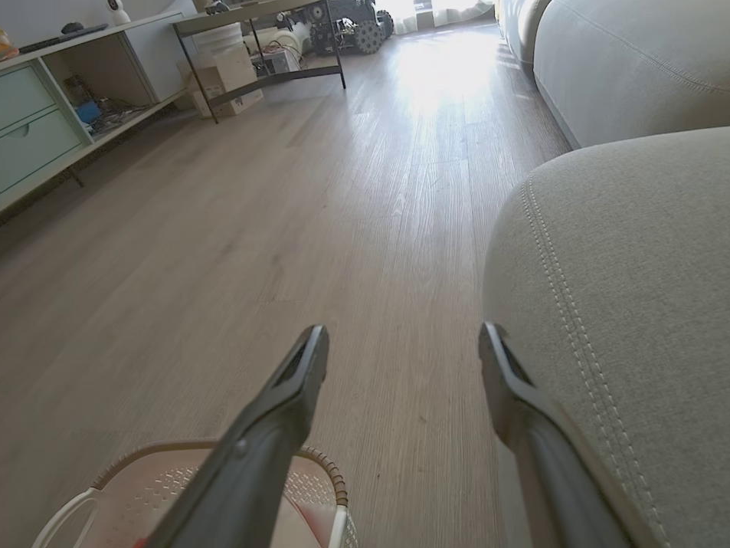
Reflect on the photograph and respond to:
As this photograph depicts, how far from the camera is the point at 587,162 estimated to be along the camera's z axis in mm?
317

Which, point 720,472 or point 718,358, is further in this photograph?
point 718,358

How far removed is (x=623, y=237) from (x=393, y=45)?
2.999 m

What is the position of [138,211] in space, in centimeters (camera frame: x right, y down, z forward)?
(-76.1, -21.1, 135.4)

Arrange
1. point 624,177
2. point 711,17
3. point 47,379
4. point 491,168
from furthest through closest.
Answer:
point 491,168, point 47,379, point 711,17, point 624,177

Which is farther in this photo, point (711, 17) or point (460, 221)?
point (460, 221)

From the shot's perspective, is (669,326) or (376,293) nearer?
(669,326)

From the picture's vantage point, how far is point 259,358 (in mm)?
692

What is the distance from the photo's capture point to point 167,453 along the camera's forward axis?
420 mm

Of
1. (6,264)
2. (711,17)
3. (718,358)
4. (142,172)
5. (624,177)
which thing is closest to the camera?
(718,358)

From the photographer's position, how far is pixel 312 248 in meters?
0.925

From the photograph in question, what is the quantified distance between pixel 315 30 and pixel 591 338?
336.7cm

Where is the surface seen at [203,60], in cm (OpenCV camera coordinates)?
(-77.7, -103.0, 190.5)

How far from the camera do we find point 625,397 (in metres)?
0.171

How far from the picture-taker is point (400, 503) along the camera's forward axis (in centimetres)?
45.1

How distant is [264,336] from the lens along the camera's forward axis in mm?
731

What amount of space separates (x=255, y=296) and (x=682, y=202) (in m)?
0.752

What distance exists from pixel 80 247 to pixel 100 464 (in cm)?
86.5

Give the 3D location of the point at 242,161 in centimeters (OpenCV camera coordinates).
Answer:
(-46.2, -42.8, 150.1)

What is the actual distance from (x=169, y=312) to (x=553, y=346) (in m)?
0.837

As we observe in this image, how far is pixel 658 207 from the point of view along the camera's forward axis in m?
0.238

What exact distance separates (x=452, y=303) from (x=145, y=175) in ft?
4.866

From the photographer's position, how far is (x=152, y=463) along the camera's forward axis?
413 mm
